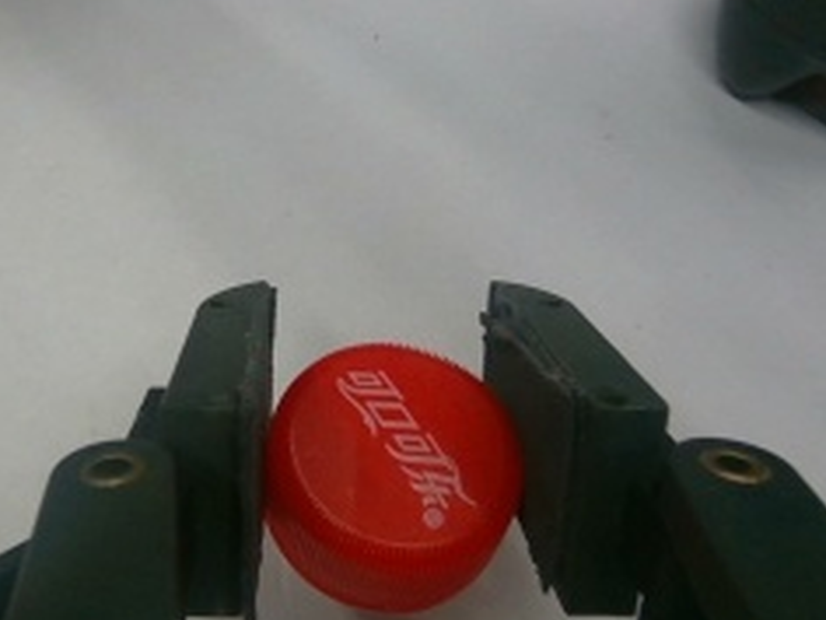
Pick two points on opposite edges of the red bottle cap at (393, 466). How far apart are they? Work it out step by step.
Physical size ≈ 2.9 cm
Opposite edges: (393, 345), (393, 611)
Size in pixels = 611 − 345 = 266 px
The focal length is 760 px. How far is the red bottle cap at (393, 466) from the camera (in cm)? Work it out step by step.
Distance = focal length × physical size ÷ size in pixels = 760 × 2.9 ÷ 266 = 8.3 cm
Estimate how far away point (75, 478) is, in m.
0.07
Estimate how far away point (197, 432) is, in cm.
7.3
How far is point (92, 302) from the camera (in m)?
0.14
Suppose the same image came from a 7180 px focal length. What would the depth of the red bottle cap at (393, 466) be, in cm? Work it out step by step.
Distance = focal length × physical size ÷ size in pixels = 7180 × 2.9 ÷ 266 = 78.3 cm
